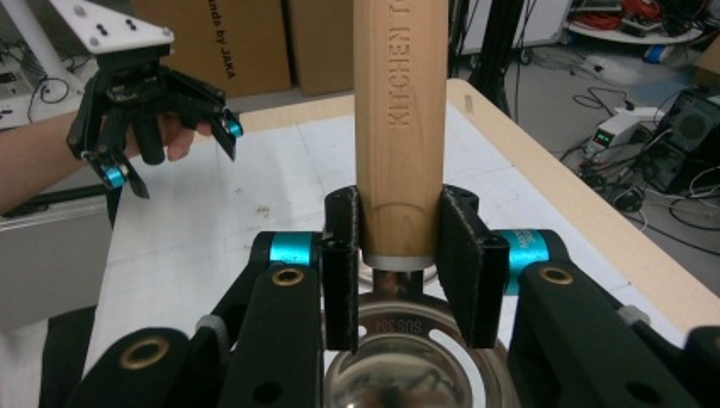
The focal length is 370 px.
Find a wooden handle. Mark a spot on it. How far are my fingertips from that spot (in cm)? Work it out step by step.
Where the fingertips would meet: at (388, 225), depth ≈ 11.2 cm
Wooden handle: at (399, 109), depth ≈ 9.4 cm
Ahead = object depth − fingertip depth = 9.4 − 11.2 = -1.8 cm
Right of the fingertips ≈ 0.1 cm
Down from the fingertips ≈ -3.0 cm
Straight-line distance = √(ahead² + right² + down²) = √((-1.8)² + 0.1² + (-3.0)²) = 3.5 cm
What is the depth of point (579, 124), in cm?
176.5
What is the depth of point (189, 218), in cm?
43.4
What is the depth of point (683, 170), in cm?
130.4
